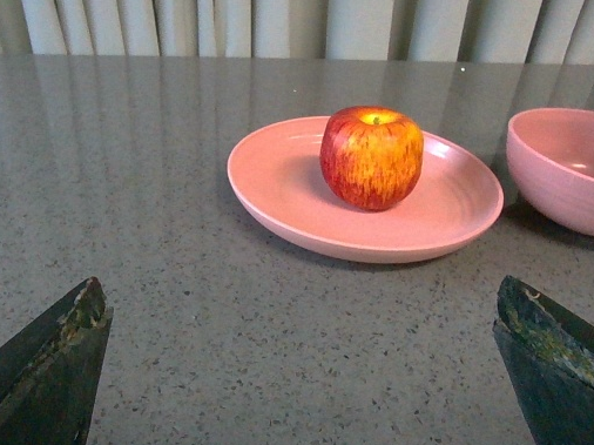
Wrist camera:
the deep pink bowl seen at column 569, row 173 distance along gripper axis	16.2 centimeters
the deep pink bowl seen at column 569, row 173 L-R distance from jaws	17.9 centimeters to the right
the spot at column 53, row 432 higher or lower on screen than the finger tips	lower
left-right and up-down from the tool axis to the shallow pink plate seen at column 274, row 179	1.0 centimeters to the right and 11.2 centimeters down
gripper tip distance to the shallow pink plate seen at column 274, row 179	27.1 centimeters
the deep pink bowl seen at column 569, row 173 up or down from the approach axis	down
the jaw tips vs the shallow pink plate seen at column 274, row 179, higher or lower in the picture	lower
